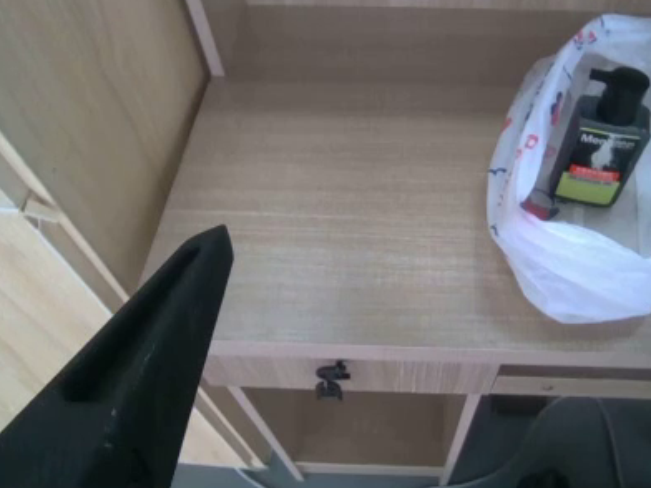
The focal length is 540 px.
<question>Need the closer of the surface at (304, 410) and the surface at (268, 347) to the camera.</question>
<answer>surface at (268, 347)</answer>
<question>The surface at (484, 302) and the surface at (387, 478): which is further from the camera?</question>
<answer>surface at (387, 478)</answer>
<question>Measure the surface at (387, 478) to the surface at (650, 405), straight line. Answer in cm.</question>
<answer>53.2</answer>
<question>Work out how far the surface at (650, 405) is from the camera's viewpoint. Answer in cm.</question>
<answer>101.0</answer>
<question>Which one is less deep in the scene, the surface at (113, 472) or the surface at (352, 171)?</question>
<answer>surface at (113, 472)</answer>
